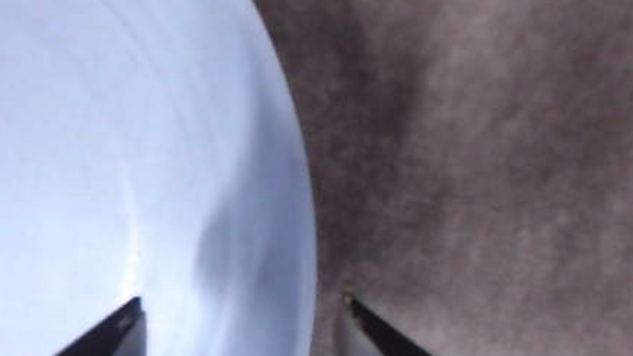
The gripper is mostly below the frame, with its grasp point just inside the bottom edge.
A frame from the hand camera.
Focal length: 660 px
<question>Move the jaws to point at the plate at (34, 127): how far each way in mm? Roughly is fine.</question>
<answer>left: 49; up: 30</answer>
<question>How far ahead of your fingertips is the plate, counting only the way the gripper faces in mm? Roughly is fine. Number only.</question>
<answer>42</answer>
